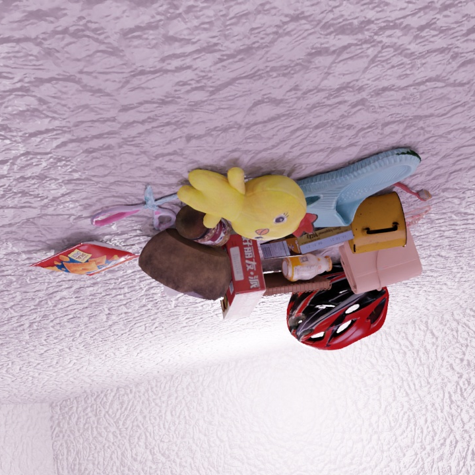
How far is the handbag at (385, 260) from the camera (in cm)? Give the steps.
Endpoints: (344, 270), (417, 250)
True size ≈ 15.3 cm
Apparent size = √((417 - 344)² + (270 - 250)²) = 76 px
Focal length ≈ 610 px
Depth = focal length × true size / apparent size = 610 × 15.3 / 76 = 122.8 cm
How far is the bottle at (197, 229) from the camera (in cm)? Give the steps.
Endpoints: (175, 217), (228, 238)
True size ≈ 9.2 cm
Apparent size = √((228 - 175)² + (238 - 217)²) = 57 px
Depth = focal length × true size / apparent size = 610 × 9.2 / 57 = 98.5 cm
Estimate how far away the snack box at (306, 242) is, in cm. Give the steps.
Endpoints: (261, 254), (352, 231)
True size ≈ 17.0 cm
Apparent size = √((352 - 261)² + (254 - 231)²) = 94 px
Depth = focal length × true size / apparent size = 610 × 17.0 / 94 = 110.3 cm
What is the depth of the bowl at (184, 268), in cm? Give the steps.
Endpoints: (143, 248), (230, 282)
True size ≈ 16.0 cm
Apparent size = √((230 - 143)² + (282 - 248)²) = 93 px
Depth = focal length × true size / apparent size = 610 × 16.0 / 93 = 104.9 cm
